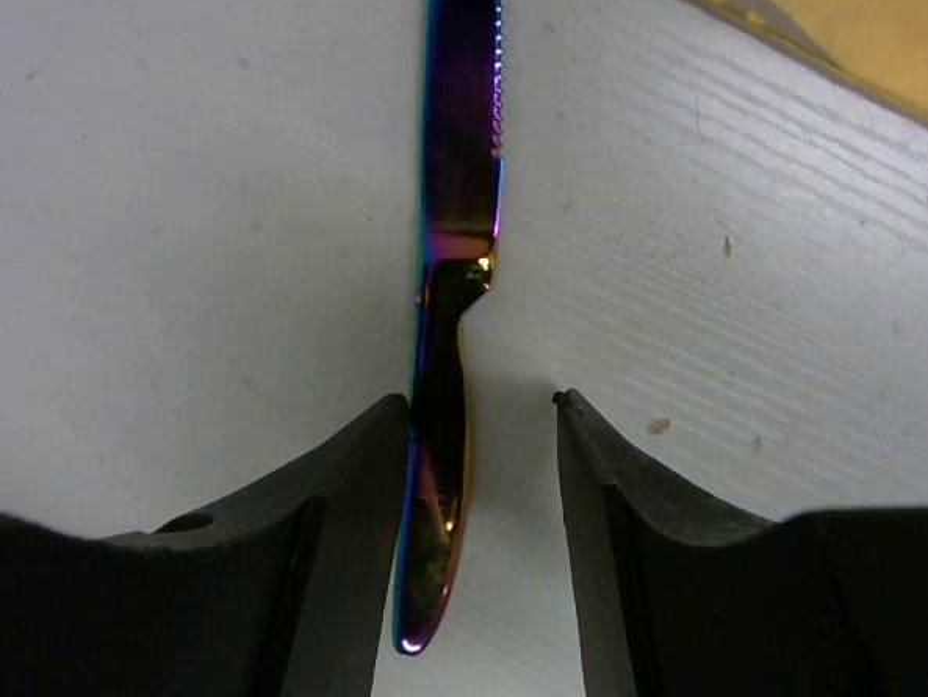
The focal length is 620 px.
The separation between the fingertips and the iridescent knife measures 5.9cm.
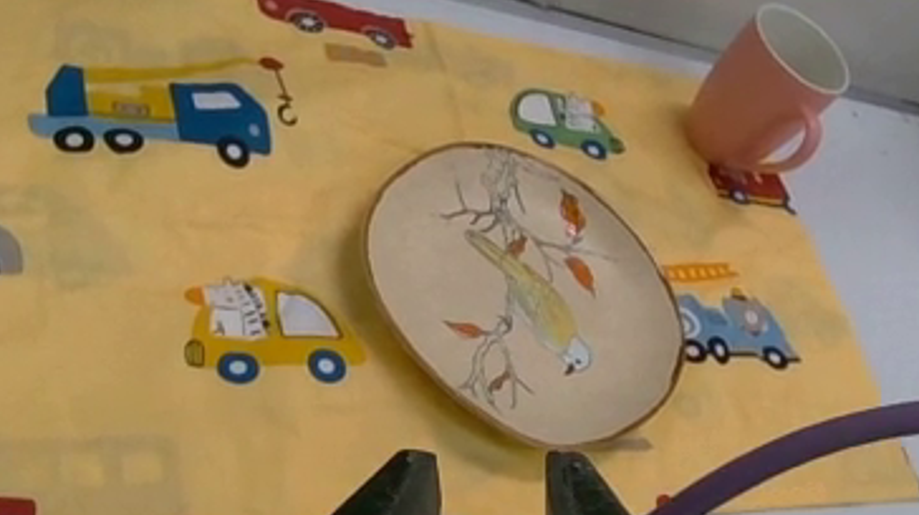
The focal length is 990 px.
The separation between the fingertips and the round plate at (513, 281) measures 42.1cm.
